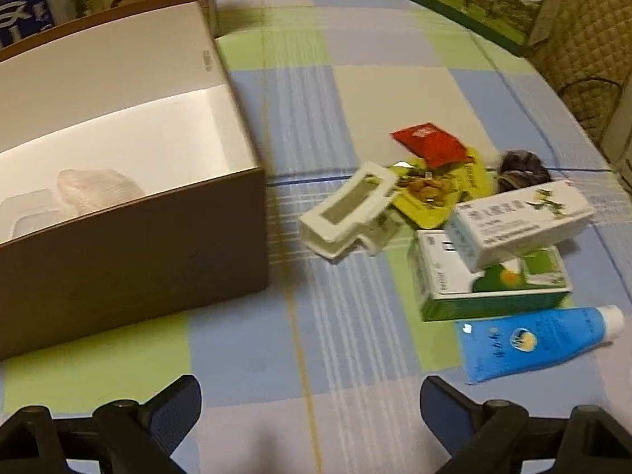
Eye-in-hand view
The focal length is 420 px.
Would the white plastic clip-like case make it through a 0.08 meters-wide passage? True or false? -> True.
For the white cap and the dark scrunchie, which is farther from the camera? Use a full sentence. -> Seen from the camera, of the white cap and the dark scrunchie the further one is the dark scrunchie.
Is the long white carton nearer to the camera than the red sachet, or the other way round? Use a full sentence. -> Between the red sachet and the long white carton, the one closer to the camera is the long white carton.
